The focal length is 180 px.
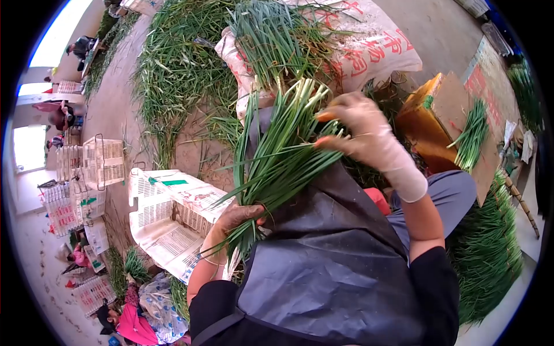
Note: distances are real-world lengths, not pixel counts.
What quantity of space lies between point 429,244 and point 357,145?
0.256m

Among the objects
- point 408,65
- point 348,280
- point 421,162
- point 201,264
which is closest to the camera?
point 348,280

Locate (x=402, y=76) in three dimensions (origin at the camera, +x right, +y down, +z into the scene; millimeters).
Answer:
(626, -501, 627)

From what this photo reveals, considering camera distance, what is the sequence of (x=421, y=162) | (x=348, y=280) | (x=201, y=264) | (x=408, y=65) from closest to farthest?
(x=348, y=280), (x=201, y=264), (x=408, y=65), (x=421, y=162)

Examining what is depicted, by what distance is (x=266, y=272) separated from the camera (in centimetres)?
23.9

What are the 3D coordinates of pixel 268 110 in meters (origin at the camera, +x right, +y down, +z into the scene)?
(-0.023, -0.138, 0.360)

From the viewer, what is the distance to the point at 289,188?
342 mm

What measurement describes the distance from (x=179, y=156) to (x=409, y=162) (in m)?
1.170

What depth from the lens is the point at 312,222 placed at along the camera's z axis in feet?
1.069

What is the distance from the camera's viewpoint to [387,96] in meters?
0.683

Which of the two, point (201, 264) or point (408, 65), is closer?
point (201, 264)

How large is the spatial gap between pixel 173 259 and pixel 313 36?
3.873 feet

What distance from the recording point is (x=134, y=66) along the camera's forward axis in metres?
1.081

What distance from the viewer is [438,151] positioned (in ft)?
1.634

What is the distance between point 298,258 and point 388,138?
225mm

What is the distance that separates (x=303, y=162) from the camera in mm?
341

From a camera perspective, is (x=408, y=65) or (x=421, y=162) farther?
(x=421, y=162)

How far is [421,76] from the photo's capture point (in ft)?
1.982

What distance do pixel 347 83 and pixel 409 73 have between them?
51.6 cm

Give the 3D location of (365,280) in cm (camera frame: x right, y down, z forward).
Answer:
(11.8, 14.3, 18.9)

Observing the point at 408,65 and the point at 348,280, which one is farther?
the point at 408,65

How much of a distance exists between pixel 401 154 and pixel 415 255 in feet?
0.681

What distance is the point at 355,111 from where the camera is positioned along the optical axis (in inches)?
8.68
